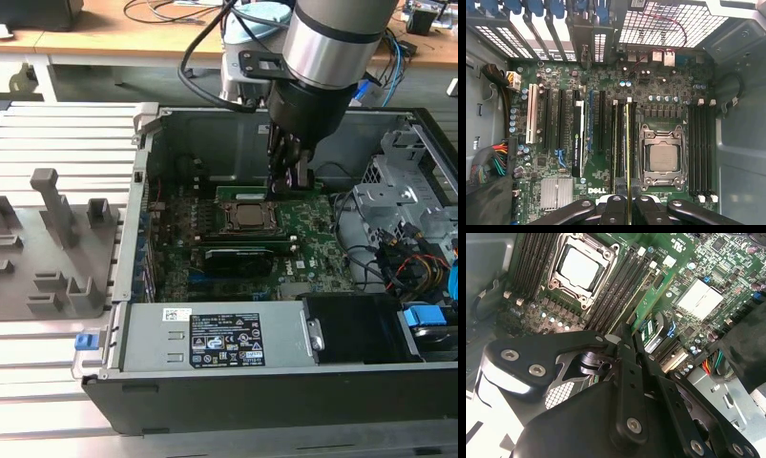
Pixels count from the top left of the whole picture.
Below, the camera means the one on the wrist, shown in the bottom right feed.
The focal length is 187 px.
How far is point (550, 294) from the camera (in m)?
0.278
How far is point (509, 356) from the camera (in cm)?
7.4
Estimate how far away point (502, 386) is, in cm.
7.1
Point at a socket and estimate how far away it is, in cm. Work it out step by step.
Pixel: (578, 268)
Edges: (552, 260), (607, 279)
Span in the image = sqrt((607 - 552)**2 + (279 - 260)**2) = 58 px
Actual span ~ 7.8 cm
Distance = focal length * actual span / span in the image = 187 * 7.8 / 58 = 25.1 cm
